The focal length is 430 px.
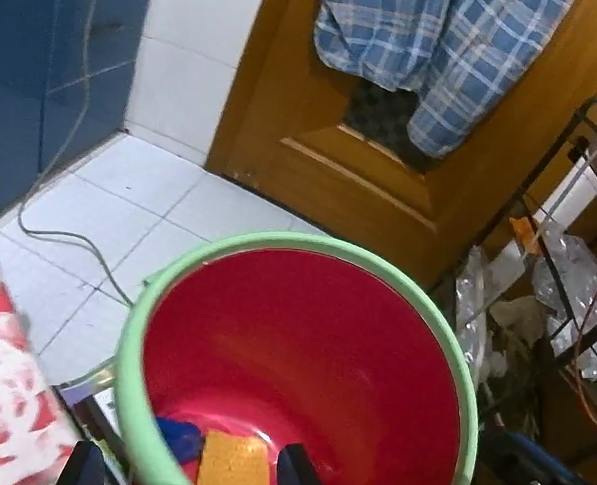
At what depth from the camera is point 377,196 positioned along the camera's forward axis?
1192mm

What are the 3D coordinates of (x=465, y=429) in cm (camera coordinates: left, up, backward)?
(-12.4, -12.1, -26.6)

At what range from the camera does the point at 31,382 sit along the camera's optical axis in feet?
0.48

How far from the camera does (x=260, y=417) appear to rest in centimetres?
43.4

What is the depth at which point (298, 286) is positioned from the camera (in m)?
0.35

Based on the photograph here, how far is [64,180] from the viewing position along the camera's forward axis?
1014mm

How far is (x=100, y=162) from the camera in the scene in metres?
1.12

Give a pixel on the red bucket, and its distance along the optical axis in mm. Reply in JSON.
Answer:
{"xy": [342, 367], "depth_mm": 383}

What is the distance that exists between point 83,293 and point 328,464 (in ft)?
2.09

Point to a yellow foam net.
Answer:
(235,469)

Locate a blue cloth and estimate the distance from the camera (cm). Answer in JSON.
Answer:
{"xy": [179, 436], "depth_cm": 36.8}

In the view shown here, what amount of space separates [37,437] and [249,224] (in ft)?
3.50

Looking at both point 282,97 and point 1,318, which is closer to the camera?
point 1,318

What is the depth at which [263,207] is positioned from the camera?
4.166 feet

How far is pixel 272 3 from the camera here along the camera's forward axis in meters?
0.94

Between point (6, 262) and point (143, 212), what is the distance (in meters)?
0.38

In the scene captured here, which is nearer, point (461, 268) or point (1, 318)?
point (1, 318)

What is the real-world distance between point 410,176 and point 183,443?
94.7cm

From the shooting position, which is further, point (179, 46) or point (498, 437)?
point (179, 46)

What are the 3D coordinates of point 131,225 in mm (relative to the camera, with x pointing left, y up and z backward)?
(405, 50, -997)
